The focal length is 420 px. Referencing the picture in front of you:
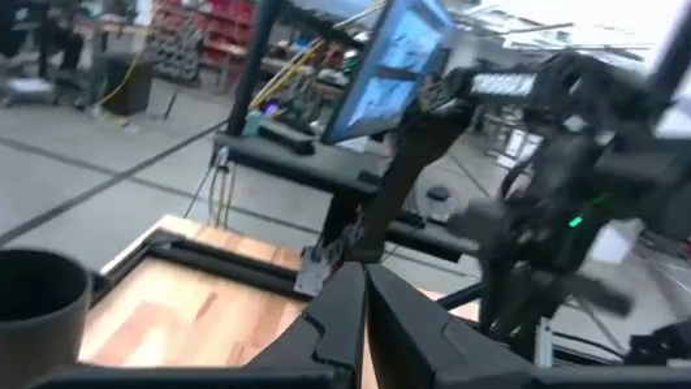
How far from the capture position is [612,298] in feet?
1.117

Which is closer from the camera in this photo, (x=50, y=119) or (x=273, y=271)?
(x=273, y=271)

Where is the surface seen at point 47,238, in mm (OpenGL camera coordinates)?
(-1521, -225, -2058)

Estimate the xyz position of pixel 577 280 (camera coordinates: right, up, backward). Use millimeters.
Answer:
(191, -71, -353)

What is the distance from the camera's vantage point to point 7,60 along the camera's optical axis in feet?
11.968

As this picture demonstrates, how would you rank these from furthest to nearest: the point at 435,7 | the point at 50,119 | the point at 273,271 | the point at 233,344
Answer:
the point at 50,119 → the point at 435,7 → the point at 273,271 → the point at 233,344

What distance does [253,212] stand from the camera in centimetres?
314.0

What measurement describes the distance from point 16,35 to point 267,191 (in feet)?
8.579

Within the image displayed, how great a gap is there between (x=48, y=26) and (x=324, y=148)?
3.819 meters

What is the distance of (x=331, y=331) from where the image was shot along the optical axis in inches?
2.67

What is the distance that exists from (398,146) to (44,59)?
4.485 m

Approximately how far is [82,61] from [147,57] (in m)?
0.602

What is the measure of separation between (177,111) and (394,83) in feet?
14.676

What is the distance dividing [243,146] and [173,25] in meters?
4.179

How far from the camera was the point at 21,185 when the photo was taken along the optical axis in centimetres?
244.9

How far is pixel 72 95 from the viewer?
13.122 feet

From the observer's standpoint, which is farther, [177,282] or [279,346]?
[177,282]

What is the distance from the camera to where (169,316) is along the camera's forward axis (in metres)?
0.634

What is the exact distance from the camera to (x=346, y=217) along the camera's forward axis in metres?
1.102

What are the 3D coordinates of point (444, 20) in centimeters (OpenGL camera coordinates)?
(28.1, 49.9, -123.1)

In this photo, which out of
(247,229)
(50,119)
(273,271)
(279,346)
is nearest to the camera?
(279,346)

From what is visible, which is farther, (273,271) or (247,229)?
(247,229)

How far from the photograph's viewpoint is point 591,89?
0.369 meters
